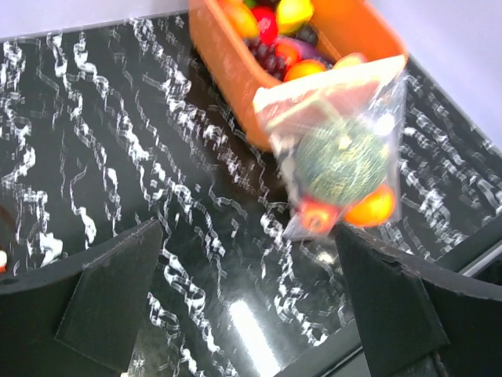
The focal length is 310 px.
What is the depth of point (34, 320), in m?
0.061
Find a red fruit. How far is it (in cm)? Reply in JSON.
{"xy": [263, 15], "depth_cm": 55.8}
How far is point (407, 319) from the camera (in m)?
0.076
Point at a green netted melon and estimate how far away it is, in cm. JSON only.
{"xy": [342, 160], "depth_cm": 37.1}
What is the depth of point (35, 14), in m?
0.545
